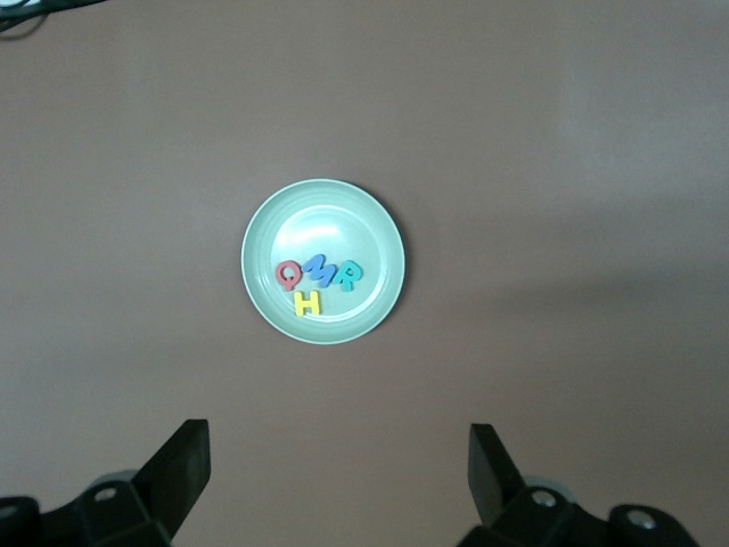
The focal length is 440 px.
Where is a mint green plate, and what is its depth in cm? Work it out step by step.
Location: (314, 217)
Edges: (323, 179), (323, 343)
Size in the image = 343 - 179 = 164 px
Real size ~ 20.0 cm
Depth = focal length * real size / size in the image = 440 * 20.0 / 164 = 53.7 cm
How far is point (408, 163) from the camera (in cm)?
52.8
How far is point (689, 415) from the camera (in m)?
0.531
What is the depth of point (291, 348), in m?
0.577
